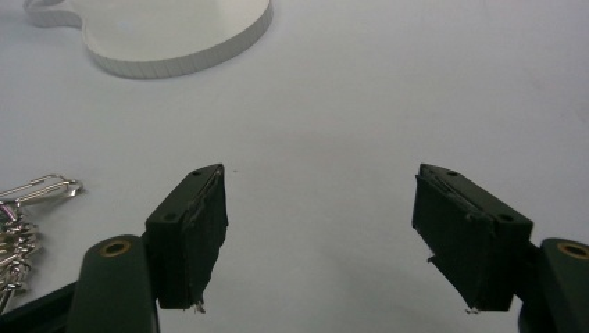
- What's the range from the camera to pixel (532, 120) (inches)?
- Maybe 7.1 inches.
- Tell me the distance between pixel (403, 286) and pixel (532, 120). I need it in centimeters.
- Just about 13.5 centimeters.
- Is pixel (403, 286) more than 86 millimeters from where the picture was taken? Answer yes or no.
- Yes
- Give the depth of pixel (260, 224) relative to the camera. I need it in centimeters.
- That's 15.5 centimeters.
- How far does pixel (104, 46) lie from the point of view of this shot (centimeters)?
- Looks like 24.4 centimeters.
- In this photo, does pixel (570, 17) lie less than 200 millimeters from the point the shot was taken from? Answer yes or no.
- No
